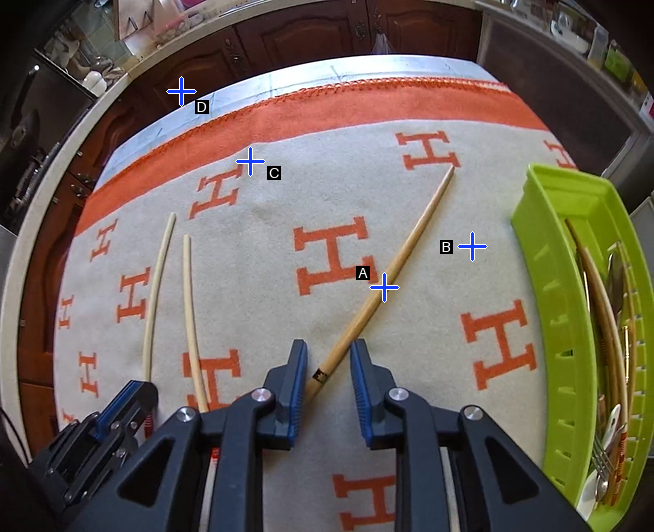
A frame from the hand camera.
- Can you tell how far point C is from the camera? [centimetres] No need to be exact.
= 19
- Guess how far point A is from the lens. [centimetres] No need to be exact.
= 13
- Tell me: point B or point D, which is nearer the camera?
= point B
